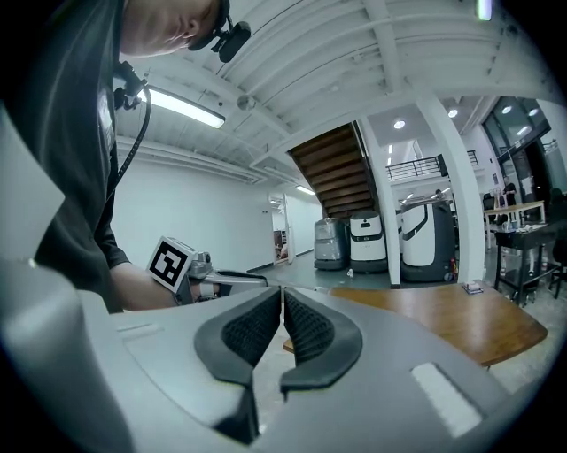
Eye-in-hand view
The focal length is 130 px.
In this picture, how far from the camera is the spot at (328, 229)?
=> 263.8 centimetres
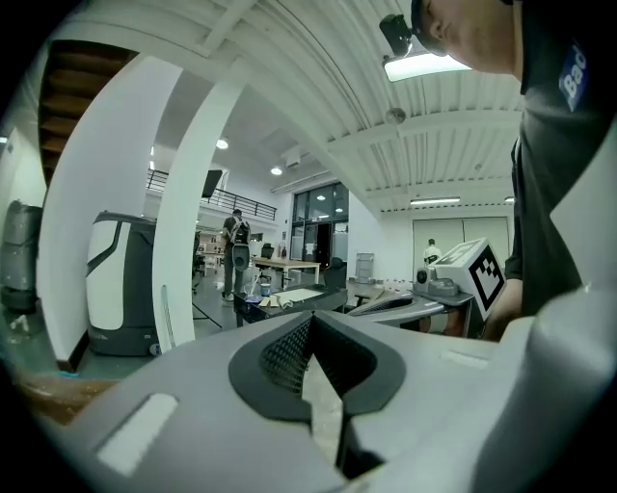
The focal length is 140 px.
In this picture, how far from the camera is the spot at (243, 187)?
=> 685.4 centimetres
